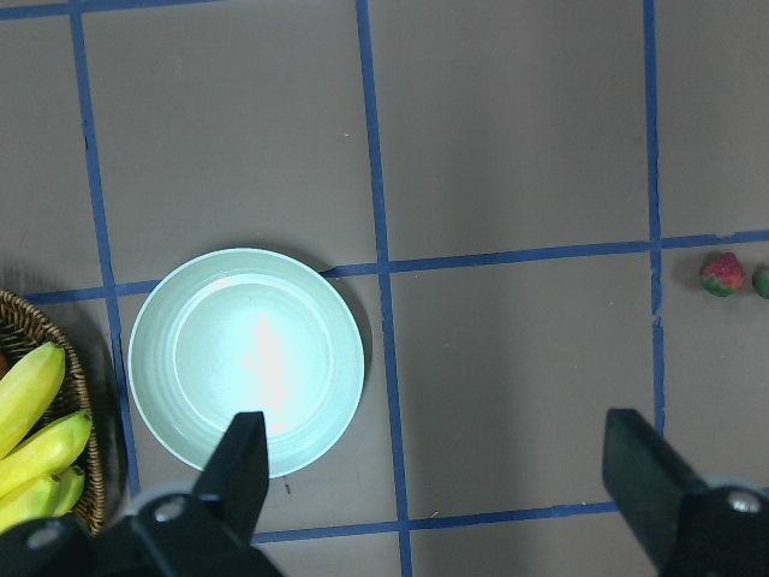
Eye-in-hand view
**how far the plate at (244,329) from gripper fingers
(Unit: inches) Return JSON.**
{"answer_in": 14.0}

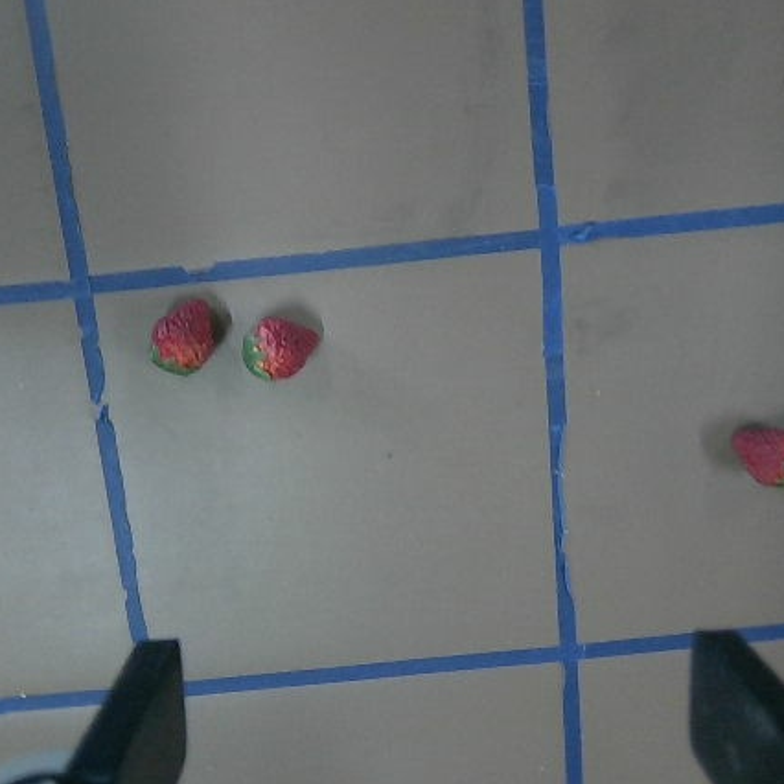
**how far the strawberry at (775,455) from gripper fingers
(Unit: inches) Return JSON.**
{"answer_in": 13.5}

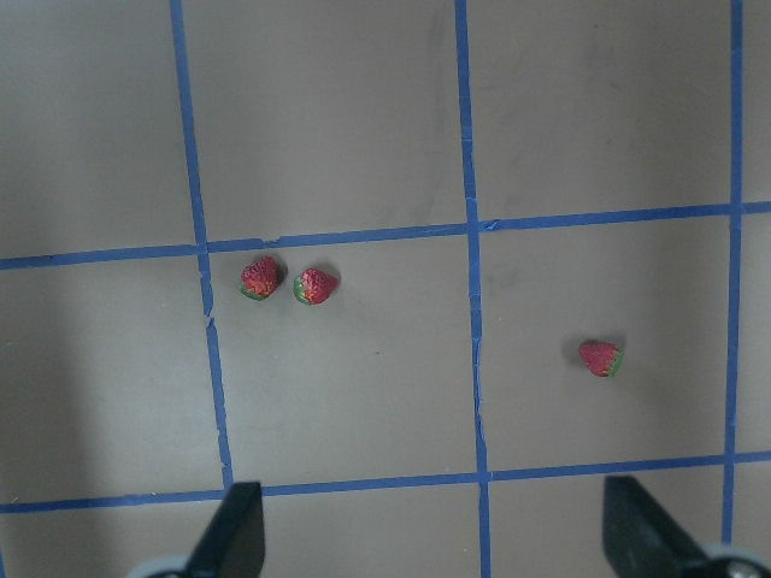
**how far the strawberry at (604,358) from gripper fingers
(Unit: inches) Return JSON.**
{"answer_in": 14.8}

